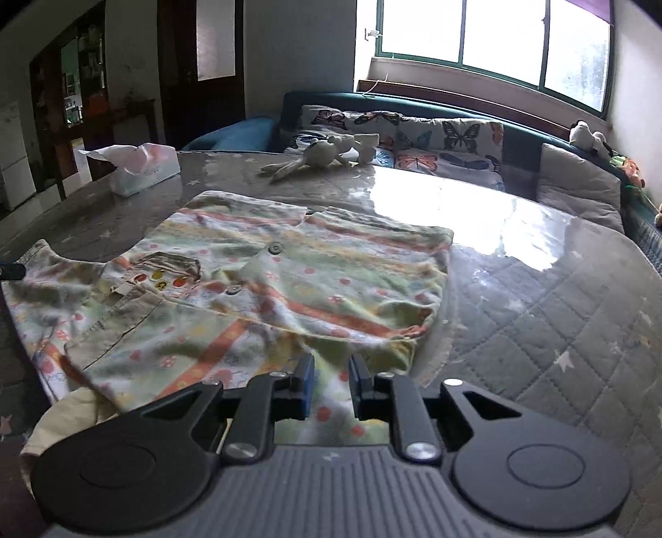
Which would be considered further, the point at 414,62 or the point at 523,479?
the point at 414,62

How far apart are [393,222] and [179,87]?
106.80 inches

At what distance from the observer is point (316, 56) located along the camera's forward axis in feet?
4.980

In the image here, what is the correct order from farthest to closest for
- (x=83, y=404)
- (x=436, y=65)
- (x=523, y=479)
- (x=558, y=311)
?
(x=436, y=65)
(x=558, y=311)
(x=83, y=404)
(x=523, y=479)

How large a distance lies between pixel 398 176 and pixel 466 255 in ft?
0.802

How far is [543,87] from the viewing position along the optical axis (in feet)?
5.317

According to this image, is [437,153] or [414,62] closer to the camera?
[437,153]

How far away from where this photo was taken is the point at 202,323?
0.207 m

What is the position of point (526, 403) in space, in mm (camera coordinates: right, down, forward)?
(137, 82, 172)

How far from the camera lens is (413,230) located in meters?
0.337

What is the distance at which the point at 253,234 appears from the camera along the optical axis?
33.0cm

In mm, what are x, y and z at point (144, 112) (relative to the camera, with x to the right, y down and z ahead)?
(-1599, -1486, 1957)

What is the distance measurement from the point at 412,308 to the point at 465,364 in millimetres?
62

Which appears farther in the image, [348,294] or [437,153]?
[437,153]

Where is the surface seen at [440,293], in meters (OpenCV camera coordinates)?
(0.094, 0.006, 0.252)

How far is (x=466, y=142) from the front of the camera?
1390mm

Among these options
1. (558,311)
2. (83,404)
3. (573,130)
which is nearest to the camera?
(83,404)

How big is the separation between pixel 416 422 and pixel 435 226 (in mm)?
308

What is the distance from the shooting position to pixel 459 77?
68.71 inches

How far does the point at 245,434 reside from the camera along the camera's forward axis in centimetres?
6.2

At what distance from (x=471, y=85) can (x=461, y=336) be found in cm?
235.6

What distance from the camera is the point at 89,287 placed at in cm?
23.8

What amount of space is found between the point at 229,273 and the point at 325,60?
73.68 inches
